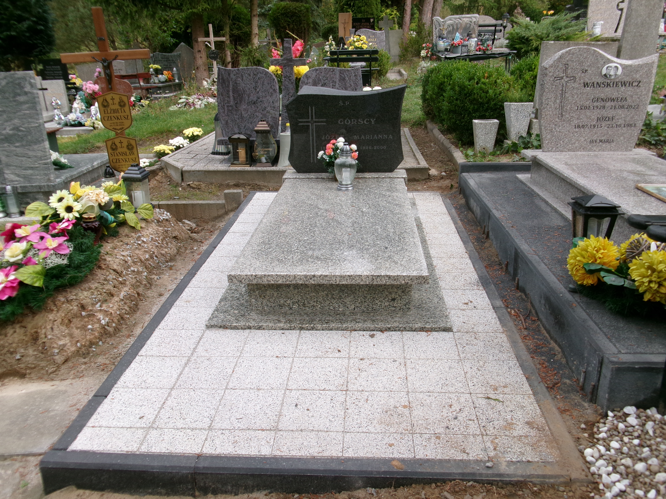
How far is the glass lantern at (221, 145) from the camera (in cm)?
483.6
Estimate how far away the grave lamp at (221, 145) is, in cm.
483.6
